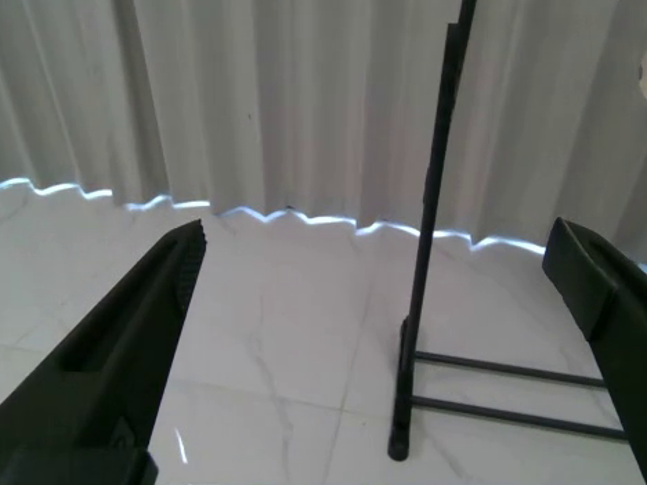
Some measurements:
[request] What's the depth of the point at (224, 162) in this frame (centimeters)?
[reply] 150.3 centimeters
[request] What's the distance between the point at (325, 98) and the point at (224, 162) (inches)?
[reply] 15.8 inches
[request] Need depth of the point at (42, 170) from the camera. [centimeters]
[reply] 161.8 centimeters
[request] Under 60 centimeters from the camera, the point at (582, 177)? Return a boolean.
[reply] False
